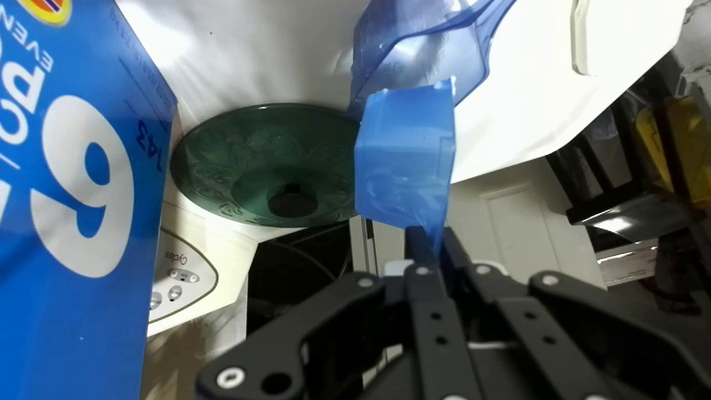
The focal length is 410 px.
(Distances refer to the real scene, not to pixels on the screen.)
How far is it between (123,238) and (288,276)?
2.76 metres

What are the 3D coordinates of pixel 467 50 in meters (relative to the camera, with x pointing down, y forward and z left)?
(-0.084, 0.223, -0.060)

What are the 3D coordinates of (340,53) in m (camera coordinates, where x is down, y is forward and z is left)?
(-0.112, 0.304, 0.013)

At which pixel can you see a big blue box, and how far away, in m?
[71, 222], 0.182 m

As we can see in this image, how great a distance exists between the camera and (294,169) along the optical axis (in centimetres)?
39.4

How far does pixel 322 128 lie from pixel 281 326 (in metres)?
0.28

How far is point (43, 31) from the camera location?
0.18 meters

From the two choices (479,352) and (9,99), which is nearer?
(479,352)

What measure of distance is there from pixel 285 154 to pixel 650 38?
36.3 cm

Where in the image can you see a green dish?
(261, 149)

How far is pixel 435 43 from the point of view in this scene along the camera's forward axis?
0.715ft

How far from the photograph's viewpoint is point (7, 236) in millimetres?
146

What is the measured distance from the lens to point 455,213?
1.55 meters

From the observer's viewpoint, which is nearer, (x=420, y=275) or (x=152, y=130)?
(x=420, y=275)

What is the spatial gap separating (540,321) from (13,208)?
0.590 feet

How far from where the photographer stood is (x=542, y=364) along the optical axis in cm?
8.0

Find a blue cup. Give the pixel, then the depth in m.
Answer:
(432, 60), 0.228 m

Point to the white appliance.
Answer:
(266,60)

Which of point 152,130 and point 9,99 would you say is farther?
point 152,130

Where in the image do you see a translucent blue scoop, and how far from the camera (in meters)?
(405, 161), 0.160 meters

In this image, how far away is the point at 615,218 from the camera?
132.9 cm

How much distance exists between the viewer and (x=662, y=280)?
9.990 feet
